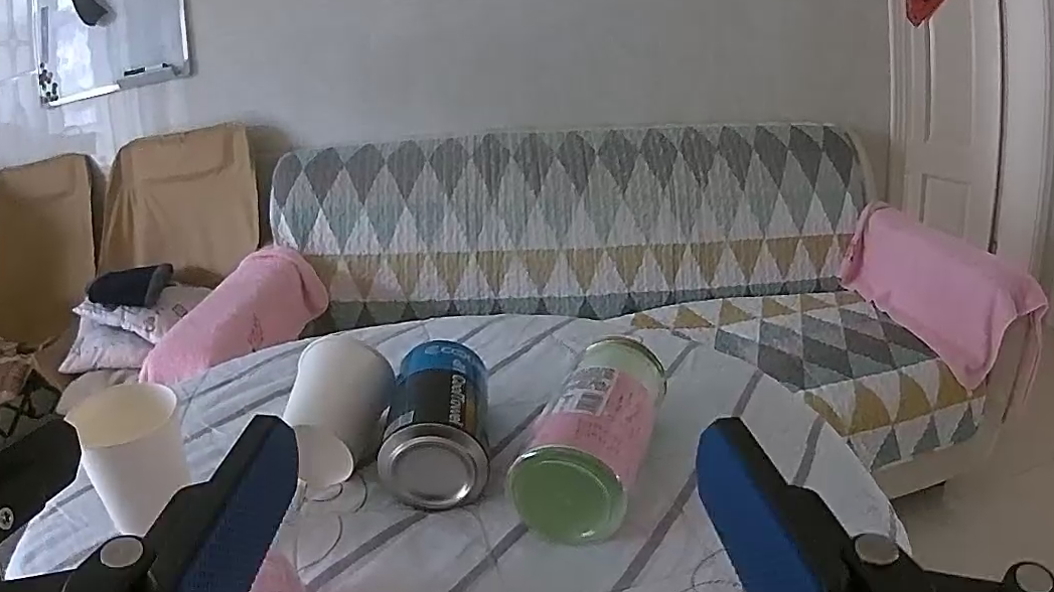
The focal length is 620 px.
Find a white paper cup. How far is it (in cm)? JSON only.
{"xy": [128, 427], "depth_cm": 29.0}
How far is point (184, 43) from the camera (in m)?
1.499
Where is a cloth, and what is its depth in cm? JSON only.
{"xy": [273, 295], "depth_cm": 123.7}
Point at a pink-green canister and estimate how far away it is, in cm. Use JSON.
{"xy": [575, 472], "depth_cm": 29.1}
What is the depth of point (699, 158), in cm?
147.6
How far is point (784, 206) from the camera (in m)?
1.448
